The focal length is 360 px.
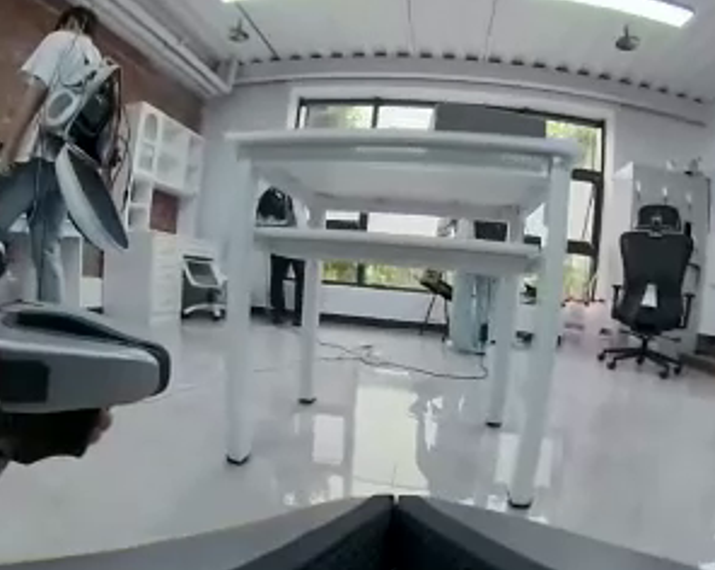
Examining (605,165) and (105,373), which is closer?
(105,373)

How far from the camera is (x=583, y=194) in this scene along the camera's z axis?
3649mm

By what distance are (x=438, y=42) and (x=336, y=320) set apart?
10.150 feet

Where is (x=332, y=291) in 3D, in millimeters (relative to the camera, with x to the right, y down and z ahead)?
(-285, 64, 4083)

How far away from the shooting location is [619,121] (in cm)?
334.0

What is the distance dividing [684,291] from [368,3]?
4.00 meters

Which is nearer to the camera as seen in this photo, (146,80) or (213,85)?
(146,80)

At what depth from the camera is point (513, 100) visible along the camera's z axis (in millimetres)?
3688

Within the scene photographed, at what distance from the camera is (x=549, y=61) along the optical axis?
323.9 centimetres

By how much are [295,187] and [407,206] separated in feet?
1.28

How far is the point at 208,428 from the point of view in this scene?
103.5 centimetres

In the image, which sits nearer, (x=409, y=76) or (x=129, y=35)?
(x=129, y=35)

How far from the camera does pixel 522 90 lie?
3.59m

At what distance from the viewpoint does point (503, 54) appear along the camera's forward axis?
3.32m

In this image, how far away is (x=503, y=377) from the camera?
45.57 inches

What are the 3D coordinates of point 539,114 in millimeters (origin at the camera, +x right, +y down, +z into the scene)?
(2041, -2011, 3742)

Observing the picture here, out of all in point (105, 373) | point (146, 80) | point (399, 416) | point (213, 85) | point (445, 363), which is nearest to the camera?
point (105, 373)

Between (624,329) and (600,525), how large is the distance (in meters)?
2.77

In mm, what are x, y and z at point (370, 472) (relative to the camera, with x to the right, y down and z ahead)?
(26, 467, 842)

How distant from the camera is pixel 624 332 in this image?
8.741 feet

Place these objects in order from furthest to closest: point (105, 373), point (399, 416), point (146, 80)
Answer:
point (146, 80), point (399, 416), point (105, 373)

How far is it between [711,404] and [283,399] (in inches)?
87.18

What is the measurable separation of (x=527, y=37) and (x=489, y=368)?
313.8 cm
